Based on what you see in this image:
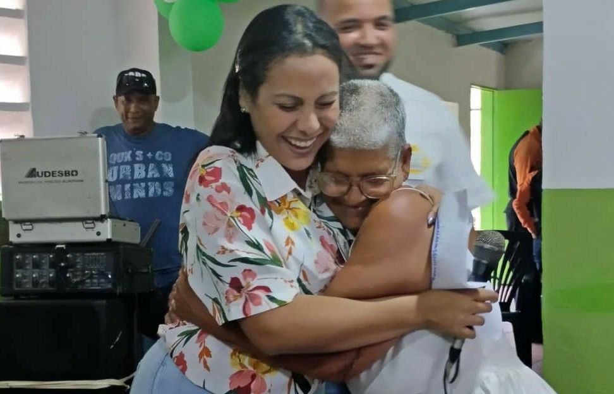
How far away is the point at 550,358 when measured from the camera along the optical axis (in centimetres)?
182

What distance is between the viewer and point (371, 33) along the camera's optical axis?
1.06m

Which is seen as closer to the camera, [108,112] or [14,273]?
[14,273]

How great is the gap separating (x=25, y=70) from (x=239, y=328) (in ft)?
8.66

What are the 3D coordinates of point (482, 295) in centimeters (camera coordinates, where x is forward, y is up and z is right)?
(89, -15, 26)

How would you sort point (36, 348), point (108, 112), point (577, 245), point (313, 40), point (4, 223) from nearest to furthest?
point (313, 40) → point (577, 245) → point (36, 348) → point (4, 223) → point (108, 112)

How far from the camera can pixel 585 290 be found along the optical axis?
1709 millimetres

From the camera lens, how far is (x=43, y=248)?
7.02 feet

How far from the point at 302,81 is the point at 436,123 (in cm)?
31

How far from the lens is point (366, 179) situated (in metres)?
0.91

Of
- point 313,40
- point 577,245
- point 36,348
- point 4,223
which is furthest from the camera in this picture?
point 4,223

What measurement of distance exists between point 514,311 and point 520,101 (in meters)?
2.27

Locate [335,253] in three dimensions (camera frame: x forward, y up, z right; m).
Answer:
(0.94, -0.09, 0.05)

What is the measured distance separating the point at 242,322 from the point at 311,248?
151 millimetres

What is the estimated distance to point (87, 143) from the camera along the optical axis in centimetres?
211

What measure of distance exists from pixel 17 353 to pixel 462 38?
129 inches

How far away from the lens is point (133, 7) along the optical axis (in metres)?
3.23

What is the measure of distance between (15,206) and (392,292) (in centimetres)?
174

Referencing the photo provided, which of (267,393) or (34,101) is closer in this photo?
(267,393)

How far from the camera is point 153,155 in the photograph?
2773 millimetres

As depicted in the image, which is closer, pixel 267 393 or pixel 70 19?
pixel 267 393

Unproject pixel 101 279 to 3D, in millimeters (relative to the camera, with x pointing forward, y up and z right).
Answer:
(2115, -294, -733)

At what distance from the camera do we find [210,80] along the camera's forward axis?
3238mm
